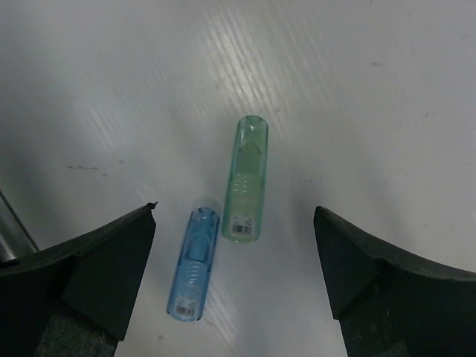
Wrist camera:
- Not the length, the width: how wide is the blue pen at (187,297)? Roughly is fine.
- 2 centimeters
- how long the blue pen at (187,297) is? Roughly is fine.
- 8 centimeters
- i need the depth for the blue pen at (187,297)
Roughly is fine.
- 20 centimeters
